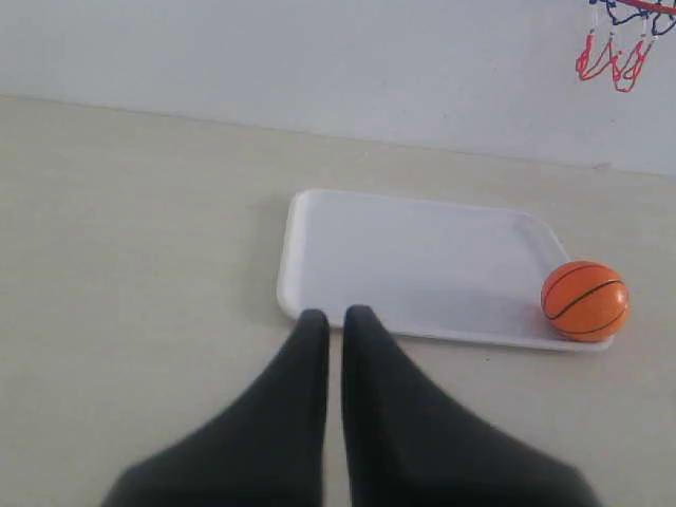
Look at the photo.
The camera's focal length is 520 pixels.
(1) Is the gripper to the right or left of the tray @ (x=412, y=264) in the image?
Solution: left
(2) In this wrist camera shot, should the ball @ (x=585, y=301) be moved to the right or to the left to line up with the gripper?
Solution: left
(3) Does a forward move of 16 cm take the gripper's fingertips past the ball @ (x=585, y=301)?
Solution: no
